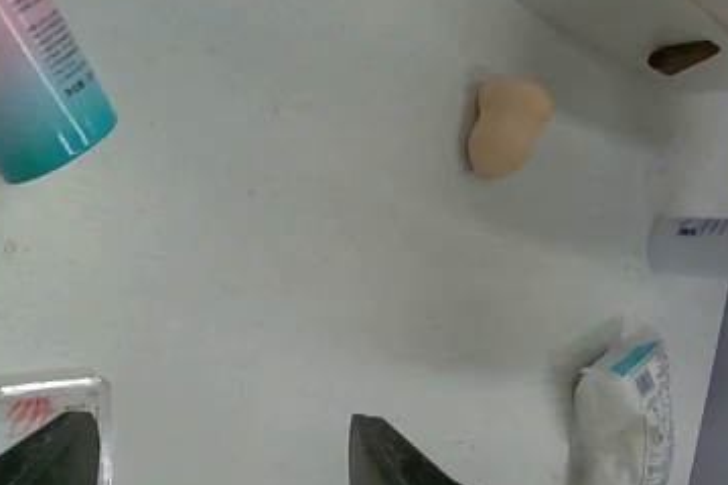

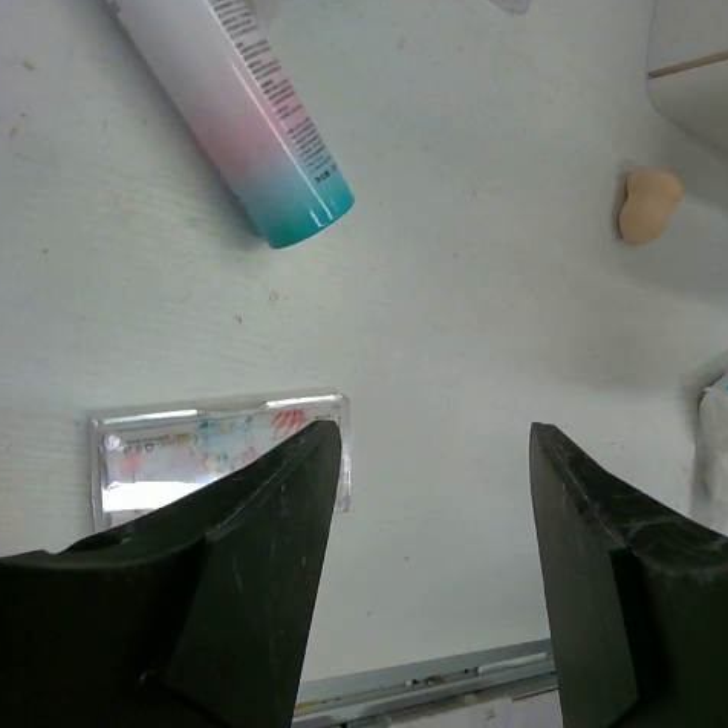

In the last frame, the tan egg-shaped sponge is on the right.
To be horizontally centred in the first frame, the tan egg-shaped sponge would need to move left.
